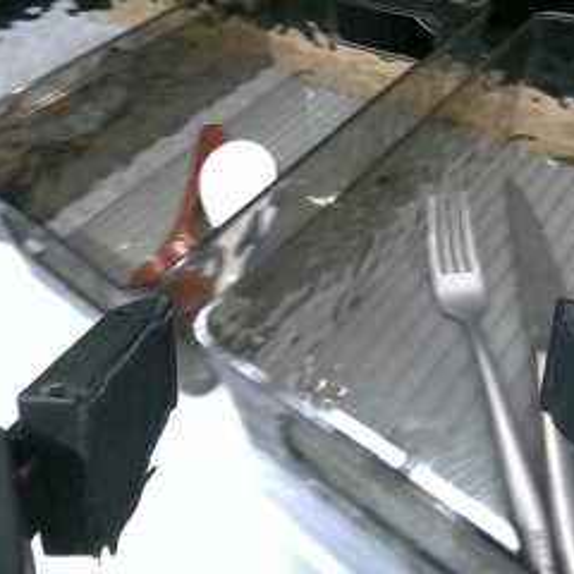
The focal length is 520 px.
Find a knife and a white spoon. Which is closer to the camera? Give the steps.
Knife: pixel (534, 281), depth ≈ 25.2 cm
White spoon: pixel (235, 180), depth ≈ 30.2 cm
Compare the depths: 25.2 < 30.2
Closer: knife
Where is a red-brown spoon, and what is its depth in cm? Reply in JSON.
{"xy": [182, 233], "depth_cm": 28.2}
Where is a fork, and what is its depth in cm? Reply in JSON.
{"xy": [472, 324], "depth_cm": 23.8}
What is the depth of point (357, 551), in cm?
18.4
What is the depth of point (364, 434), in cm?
21.3
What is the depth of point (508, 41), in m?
0.261
